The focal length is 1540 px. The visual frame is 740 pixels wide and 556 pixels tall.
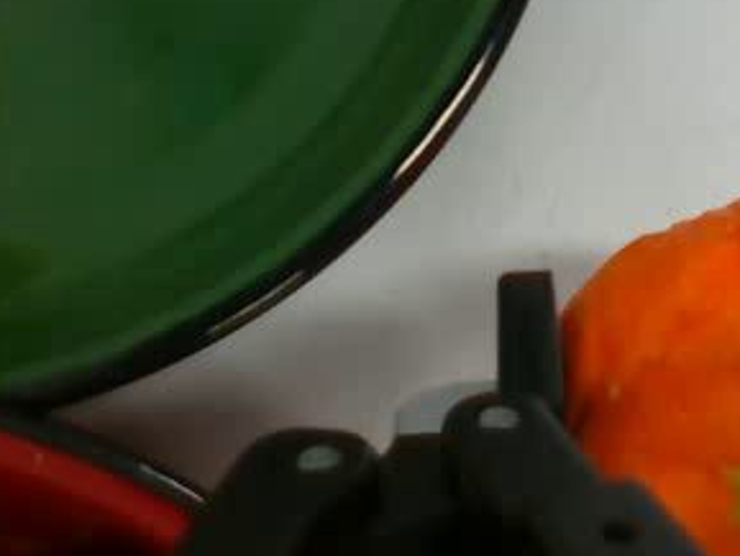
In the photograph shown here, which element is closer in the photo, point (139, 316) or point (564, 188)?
point (139, 316)

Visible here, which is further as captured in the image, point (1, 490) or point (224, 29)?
point (224, 29)

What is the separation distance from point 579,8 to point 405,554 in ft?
0.526

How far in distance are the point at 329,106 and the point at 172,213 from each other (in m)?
0.033

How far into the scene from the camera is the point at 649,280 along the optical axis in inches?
7.14

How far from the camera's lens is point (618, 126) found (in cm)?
27.6

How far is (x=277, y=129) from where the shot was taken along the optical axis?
0.906 feet

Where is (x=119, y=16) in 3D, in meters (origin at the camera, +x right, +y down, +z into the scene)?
(-0.045, -0.048, 0.284)

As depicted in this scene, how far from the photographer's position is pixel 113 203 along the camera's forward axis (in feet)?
0.916

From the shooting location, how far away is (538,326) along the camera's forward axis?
17.7 cm

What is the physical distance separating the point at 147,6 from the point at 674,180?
0.331ft

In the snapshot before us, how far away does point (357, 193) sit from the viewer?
24.5cm

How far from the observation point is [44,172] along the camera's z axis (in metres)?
0.282

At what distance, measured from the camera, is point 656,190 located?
27.4 cm

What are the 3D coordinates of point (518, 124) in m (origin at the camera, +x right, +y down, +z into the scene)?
(0.027, -0.028, 0.278)

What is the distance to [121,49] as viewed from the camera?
0.283 m

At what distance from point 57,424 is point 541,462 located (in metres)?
0.123

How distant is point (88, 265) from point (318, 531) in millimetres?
150

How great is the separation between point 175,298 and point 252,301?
0.014m

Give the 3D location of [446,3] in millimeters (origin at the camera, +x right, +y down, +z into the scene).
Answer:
(13, -46, 260)
